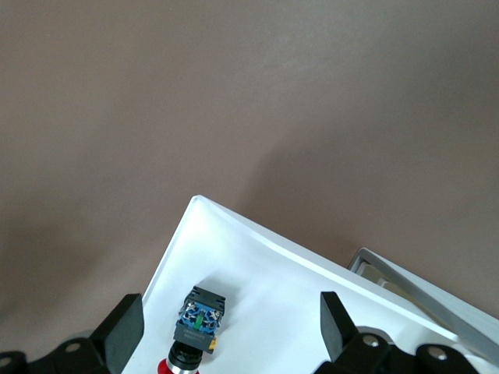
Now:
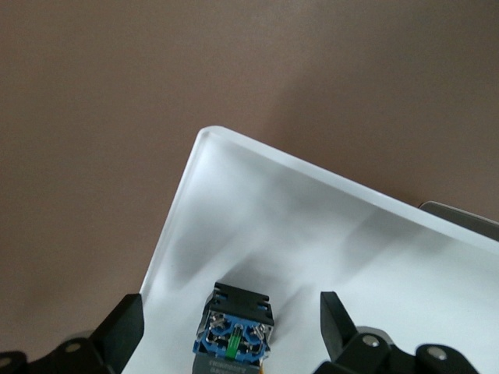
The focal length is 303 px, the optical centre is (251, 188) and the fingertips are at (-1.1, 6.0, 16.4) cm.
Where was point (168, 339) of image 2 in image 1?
[161, 319]
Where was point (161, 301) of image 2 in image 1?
[159, 295]
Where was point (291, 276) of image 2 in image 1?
[243, 287]
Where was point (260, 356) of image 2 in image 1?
[213, 330]
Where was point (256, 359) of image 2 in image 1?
[212, 331]
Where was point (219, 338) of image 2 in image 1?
[191, 317]
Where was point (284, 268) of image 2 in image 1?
[236, 281]
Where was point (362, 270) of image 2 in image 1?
[285, 287]
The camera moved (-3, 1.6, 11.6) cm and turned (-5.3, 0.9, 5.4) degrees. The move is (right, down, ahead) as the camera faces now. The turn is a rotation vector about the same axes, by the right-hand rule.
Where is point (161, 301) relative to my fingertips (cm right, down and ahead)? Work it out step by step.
In image 1: (159, 295)
Lens distortion: small
Corrected for the turn = (159, 295) rotated by (5.3, -0.9, -5.4) degrees = (165, 273)
Parallax in y = 273 − 301 = -28 px
Pixels from centre = 273 − 188 = 85 px
Depth = (focal length × move down − pixels from centre × move ahead) ÷ parallax = (303 × 1.6 − 85 × 11.6) ÷ (-28) = (484.8 − 986) ÷ (-28) = -501.2 ÷ (-28) = 17.9 cm
Right of the camera = (x − centre x) × depth ÷ focal length = (161 − 251) × 17.9 ÷ 303 = -5.3 cm
Down from the camera = (y − centre y) × depth ÷ focal length = (301 − 188) × 17.9 ÷ 303 = 6.7 cm
Offset = (right, down, depth) − fingertips = (-5.3, 6.7, 17.9) − (-1.1, 6.0, 16.4) = (-4.2, 0.7, 1.5) cm
Between the fingers? maybe
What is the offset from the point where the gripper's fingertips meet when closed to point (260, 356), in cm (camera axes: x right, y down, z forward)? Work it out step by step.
In image 1: (213, 330)
Lens distortion: small
Corrected for the turn = (213, 330) rotated by (5.3, -0.9, -5.4) degrees = (221, 300)
Parallax in y = 300 − 356 = -56 px
Pixels from centre = 300 − 188 = 112 px
Depth = (focal length × move down − pixels from centre × move ahead) ÷ parallax = (303 × 1.6 − 112 × 11.6) ÷ (-56) = (484.8 − 1299.2) ÷ (-56) = -814.4 ÷ (-56) = 14.5 cm
Right of the camera = (x − centre x) × depth ÷ focal length = (260 − 251) × 14.5 ÷ 303 = 0.4 cm
Down from the camera = (y − centre y) × depth ÷ focal length = (356 − 188) × 14.5 ÷ 303 = 8.0 cm
Offset = (right, down, depth) − fingertips = (0.4, 8.0, 14.5) − (-1.1, 6.0, 16.4) = (1.5, 2.0, -1.9) cm
Between the fingers? no
